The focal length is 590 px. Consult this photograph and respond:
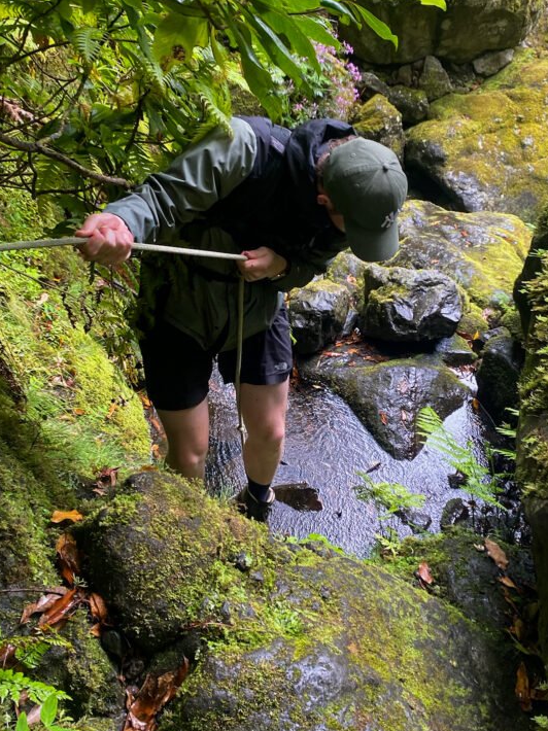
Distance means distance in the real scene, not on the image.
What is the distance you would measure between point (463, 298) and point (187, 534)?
5.30 metres

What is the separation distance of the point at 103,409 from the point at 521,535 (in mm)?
3015

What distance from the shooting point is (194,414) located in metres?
3.15

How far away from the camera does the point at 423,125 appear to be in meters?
10.0

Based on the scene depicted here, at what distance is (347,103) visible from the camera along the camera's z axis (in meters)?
8.89

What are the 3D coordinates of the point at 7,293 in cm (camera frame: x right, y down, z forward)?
(-158, -43, 361)

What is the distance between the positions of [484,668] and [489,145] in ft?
29.7

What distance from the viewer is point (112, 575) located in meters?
2.31

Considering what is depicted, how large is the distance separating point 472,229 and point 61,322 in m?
6.20

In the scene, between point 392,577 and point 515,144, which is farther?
point 515,144

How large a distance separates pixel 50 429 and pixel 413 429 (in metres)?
3.63

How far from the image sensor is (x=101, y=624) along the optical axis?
2.28 meters

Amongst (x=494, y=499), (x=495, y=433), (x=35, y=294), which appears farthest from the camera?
(x=495, y=433)

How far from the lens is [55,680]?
2045 mm

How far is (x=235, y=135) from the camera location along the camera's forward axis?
2200 millimetres

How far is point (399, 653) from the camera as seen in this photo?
2543 mm

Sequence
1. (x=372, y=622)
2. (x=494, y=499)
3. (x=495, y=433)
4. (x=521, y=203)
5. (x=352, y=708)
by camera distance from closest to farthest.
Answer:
(x=352, y=708)
(x=372, y=622)
(x=494, y=499)
(x=495, y=433)
(x=521, y=203)

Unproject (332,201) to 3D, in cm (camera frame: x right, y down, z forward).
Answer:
(24, -66, 236)

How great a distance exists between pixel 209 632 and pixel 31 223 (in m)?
2.72

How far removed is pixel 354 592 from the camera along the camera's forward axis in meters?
2.64

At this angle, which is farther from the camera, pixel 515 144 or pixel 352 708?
pixel 515 144

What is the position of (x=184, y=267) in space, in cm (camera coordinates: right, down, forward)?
(-39, -44, 265)

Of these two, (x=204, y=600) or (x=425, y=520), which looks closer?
(x=204, y=600)
